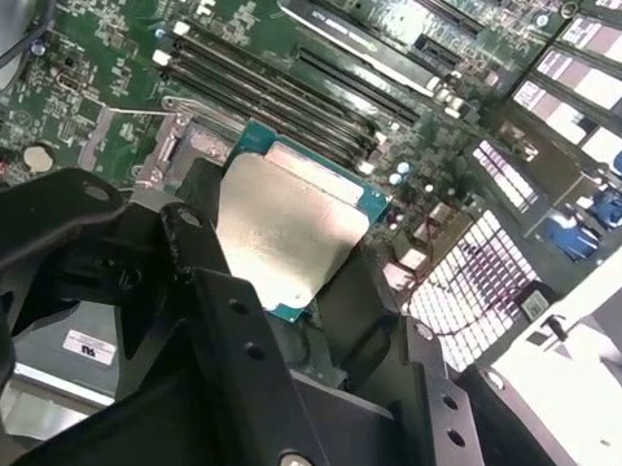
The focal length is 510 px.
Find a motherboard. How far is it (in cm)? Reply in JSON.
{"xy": [375, 55], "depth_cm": 25.2}
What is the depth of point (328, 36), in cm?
24.9
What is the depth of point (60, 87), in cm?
33.8
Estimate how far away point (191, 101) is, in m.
0.34
